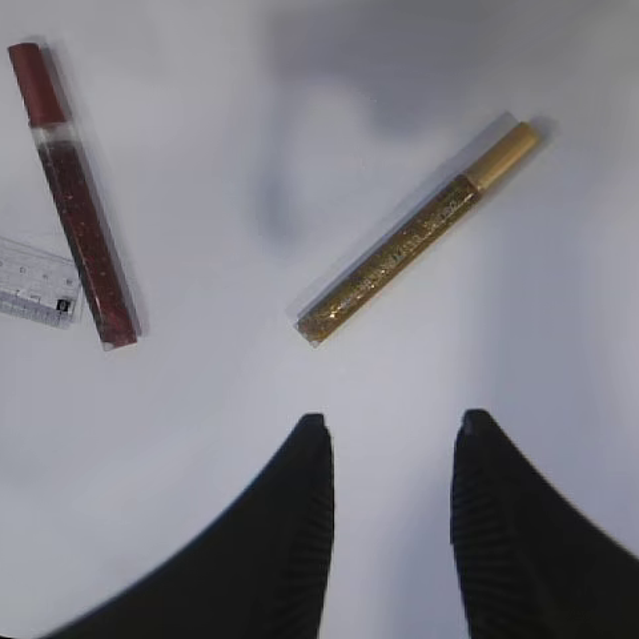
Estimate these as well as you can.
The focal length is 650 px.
Q: If a cover slid in from the right edge of the image, would the gold glitter glue pen at (462,193) be hidden before or after the red glitter glue pen at (56,140)?
A: before
Q: Sweeping your eyes across from the left edge, would the red glitter glue pen at (56,140) be seen before or after the midpoint?
A: before
